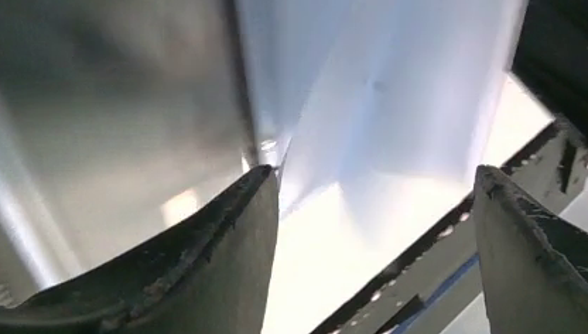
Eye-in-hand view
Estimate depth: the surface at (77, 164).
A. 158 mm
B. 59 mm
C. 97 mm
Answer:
A. 158 mm
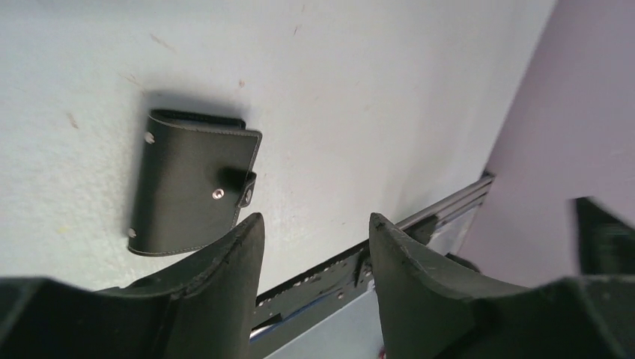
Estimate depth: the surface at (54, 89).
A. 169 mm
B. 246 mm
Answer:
A. 169 mm
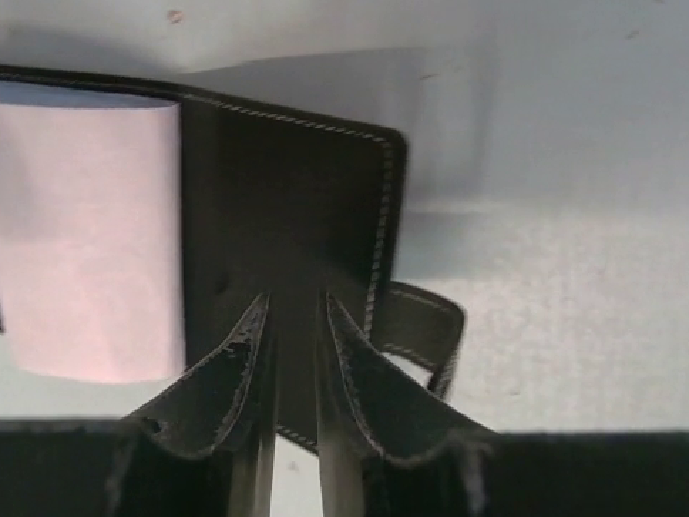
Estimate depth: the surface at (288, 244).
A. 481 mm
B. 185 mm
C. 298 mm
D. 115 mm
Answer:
B. 185 mm
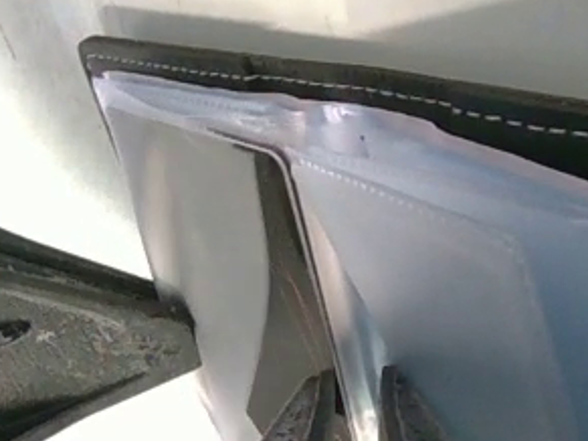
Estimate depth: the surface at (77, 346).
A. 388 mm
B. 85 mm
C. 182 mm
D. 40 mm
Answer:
C. 182 mm
